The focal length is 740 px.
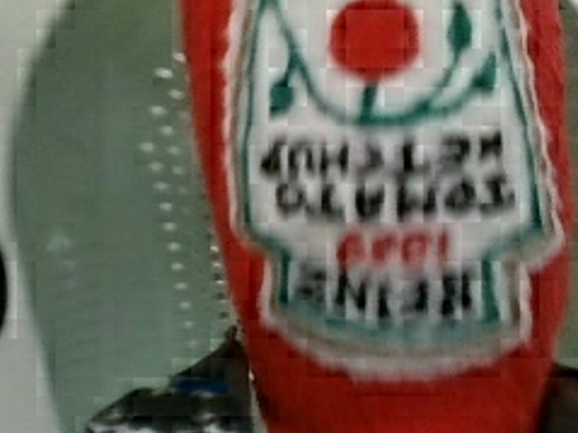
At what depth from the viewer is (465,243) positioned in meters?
0.130

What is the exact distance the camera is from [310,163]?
0.127m

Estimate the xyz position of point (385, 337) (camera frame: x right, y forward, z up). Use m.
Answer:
(0.017, 0.133, -0.021)

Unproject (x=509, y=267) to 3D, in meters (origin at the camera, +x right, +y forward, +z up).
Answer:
(0.038, 0.132, -0.009)

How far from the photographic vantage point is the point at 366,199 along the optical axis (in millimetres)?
128

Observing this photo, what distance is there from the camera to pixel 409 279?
131mm

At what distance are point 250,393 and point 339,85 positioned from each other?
5.6cm

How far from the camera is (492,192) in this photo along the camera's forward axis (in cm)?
12.8

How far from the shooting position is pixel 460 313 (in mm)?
133

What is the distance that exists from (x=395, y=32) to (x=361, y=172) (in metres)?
0.023

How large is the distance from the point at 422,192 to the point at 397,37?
2.6 centimetres

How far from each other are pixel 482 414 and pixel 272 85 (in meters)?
0.070

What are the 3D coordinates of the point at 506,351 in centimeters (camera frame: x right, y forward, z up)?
(3.9, 13.6, -2.4)

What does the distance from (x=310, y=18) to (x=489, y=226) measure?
4.6cm

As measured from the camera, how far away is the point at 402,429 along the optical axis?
0.448ft

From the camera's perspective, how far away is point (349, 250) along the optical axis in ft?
0.424

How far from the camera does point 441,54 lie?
0.125 meters

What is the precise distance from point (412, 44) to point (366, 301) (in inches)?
1.73
